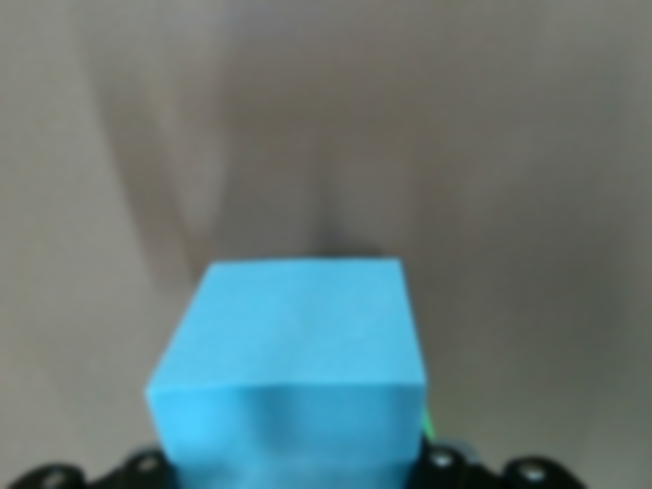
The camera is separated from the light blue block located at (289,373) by 10.1 cm.
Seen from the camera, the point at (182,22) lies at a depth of 12.5 cm.
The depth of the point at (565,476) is 10.3 cm.
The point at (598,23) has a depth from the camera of 12.6 cm.
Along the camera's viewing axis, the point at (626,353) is 17.7 cm out.
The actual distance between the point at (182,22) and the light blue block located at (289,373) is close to 9.2 cm.
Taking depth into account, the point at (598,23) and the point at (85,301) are 17.2 cm apart.
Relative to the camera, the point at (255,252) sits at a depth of 15.5 cm.
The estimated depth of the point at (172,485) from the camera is 10.6 cm.
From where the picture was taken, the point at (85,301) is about 15.9 cm away.
